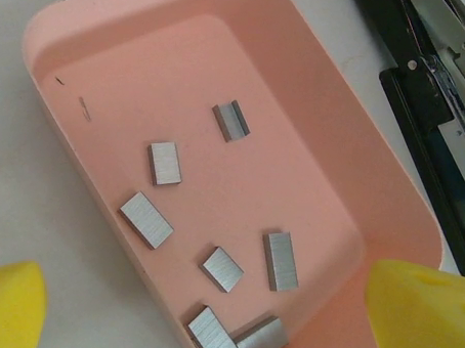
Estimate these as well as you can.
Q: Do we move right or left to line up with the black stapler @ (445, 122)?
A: Right, as far as I can tell.
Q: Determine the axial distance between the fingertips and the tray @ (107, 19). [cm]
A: 10.9cm in the pointing direction.
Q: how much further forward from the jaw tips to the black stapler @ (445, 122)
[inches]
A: 6.2in ahead.
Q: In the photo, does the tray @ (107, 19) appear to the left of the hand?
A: yes
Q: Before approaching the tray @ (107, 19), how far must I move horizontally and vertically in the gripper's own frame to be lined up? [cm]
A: It's 4.3cm to the left and 4.0cm up in the gripper's frame.
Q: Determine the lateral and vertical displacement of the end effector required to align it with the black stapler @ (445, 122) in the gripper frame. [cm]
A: It's 15.0cm to the right and 3.0cm down.
